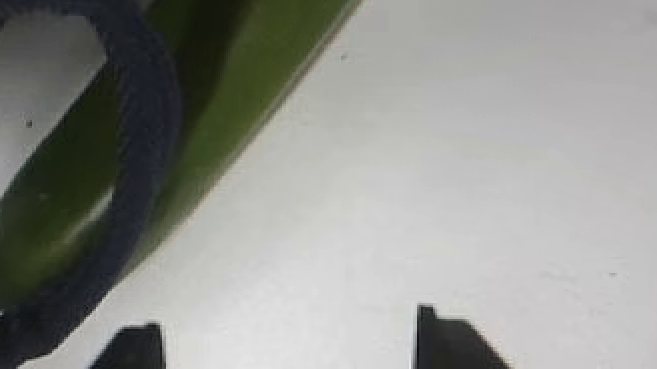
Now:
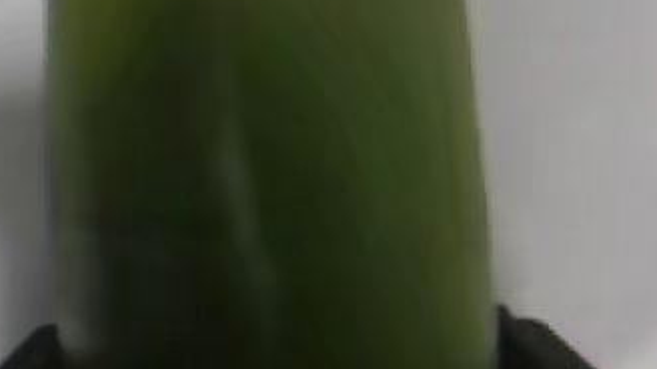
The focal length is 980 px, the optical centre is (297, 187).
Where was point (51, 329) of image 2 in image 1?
on the gripper
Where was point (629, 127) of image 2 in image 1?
[543, 51]
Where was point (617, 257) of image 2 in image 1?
[528, 108]
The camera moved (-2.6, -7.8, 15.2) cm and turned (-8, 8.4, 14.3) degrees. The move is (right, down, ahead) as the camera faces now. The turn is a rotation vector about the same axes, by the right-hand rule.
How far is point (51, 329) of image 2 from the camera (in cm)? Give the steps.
Same point in image 1: it moves with the camera, so can't triangulate
Estimated depth ≈ 11.4 cm
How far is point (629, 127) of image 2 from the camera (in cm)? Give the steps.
Same point in image 1: (543, 51)
Lens distortion: small
Without the rotation = (543, 51) rotated by (8, -8.4, -14.3) degrees = (343, -126)
Shift in x = 343 − 629 = -286 px
Pixels from centre = 343 − 297 = 46 px
Depth = (focal length × move right − pixels from centre × move ahead) ÷ shift = (980 × (-2.6) − 46 × 15.2) ÷ (-286) = (-2548 − 699.2) ÷ (-286) = -3247.2 ÷ (-286) = 11.4 cm
